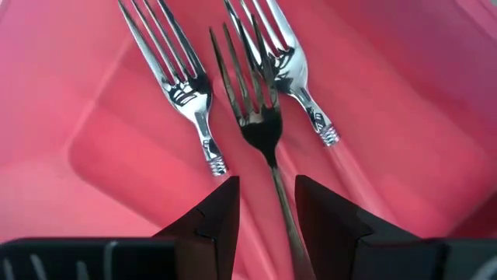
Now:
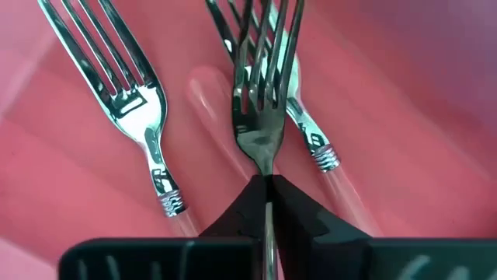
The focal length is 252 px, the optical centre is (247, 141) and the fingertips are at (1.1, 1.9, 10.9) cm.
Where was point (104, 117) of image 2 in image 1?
[167, 103]
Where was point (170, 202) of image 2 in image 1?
[215, 165]
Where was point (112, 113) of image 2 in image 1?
[172, 100]
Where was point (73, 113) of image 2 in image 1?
[146, 99]
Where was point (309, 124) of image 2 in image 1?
[315, 107]
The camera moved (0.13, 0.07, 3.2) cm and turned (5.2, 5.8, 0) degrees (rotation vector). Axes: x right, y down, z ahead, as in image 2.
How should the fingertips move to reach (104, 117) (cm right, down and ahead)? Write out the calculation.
In image 1: (167, 103)
Lens distortion: small
Without the rotation = (167, 103) rotated by (-5.2, -5.8, 0) degrees = (139, 125)
Shift in x = 139 − 104 = 35 px
Pixels from centre = 139 − 247 = -108 px
Depth = (focal length × move right − pixels from centre × move ahead) ÷ shift = (252 × 0.13 − (-108) × 3.2) ÷ 35 = (32.76 − (-345.6)) ÷ 35 = 378.36 ÷ 35 = 10.8 cm
Right of the camera = (x − centre x) × depth ÷ focal length = (104 − 247) × 10.8 ÷ 252 = -6.1 cm
Down from the camera = (y − centre y) × depth ÷ focal length = (117 − 141) × 10.8 ÷ 252 = -1.0 cm
Offset = (right, down, depth) − fingertips = (-6.1, -1.0, 10.8) − (1.1, 1.9, 10.9) = (-7.2, -2.9, -0.1) cm
Between the fingers? no
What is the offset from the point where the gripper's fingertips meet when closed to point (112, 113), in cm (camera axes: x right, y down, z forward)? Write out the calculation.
In image 1: (172, 100)
Lens distortion: small
Without the rotation = (172, 100) rotated by (-5.2, -5.8, 0) degrees = (144, 122)
Shift in x = 144 − 112 = 32 px
Pixels from centre = 144 − 247 = -103 px
Depth = (focal length × move right − pixels from centre × move ahead) ÷ shift = (252 × 0.13 − (-103) × 3.2) ÷ 32 = (32.76 − (-329.6)) ÷ 32 = 362.36 ÷ 32 = 11.3 cm
Right of the camera = (x − centre x) × depth ÷ focal length = (112 − 247) × 11.3 ÷ 252 = -6.1 cm
Down from the camera = (y − centre y) × depth ÷ focal length = (113 − 141) × 11.3 ÷ 252 = -1.3 cm
Offset = (right, down, depth) − fingertips = (-6.1, -1.3, 11.3) − (1.1, 1.9, 10.9) = (-7.2, -3.2, 0.4) cm
Between the fingers? no
